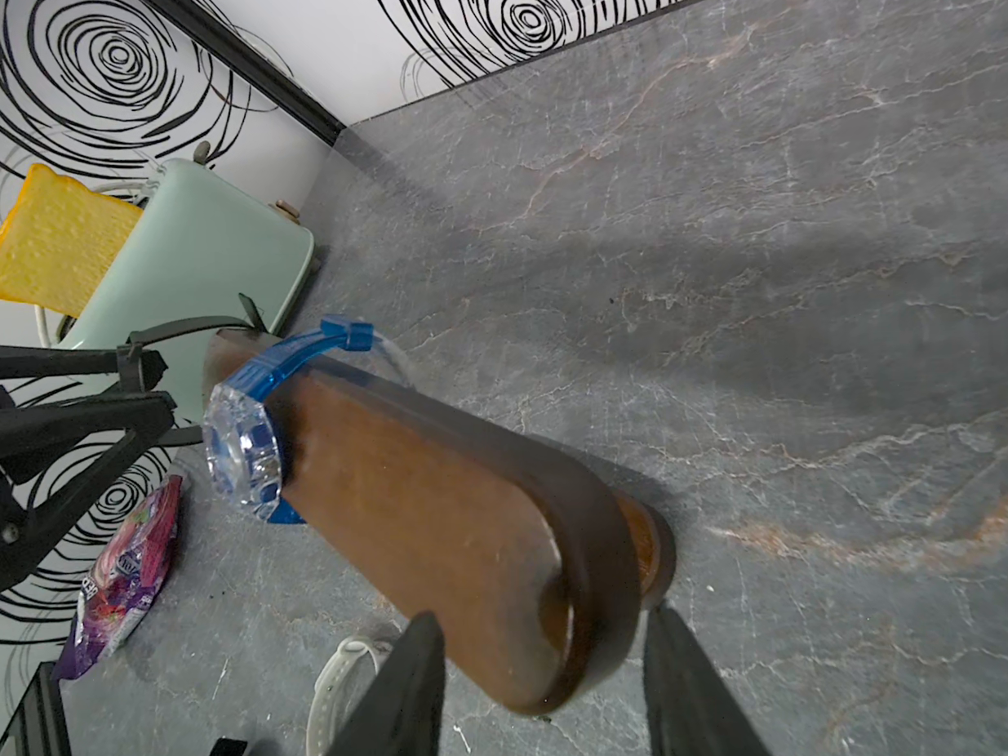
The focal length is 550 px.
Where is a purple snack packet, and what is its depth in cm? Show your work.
Pixel: (122, 584)
Endpoints: (96, 560), (153, 600)
Size in the image = √((153 - 96)² + (600 - 560)²) = 70 px
Physical size ≈ 6.9 cm
Distance = focal length × physical size / size in the image = 550 × 6.9 / 70 = 54.2 cm
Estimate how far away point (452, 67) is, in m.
0.63
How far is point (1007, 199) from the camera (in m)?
0.22
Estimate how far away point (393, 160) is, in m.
0.62
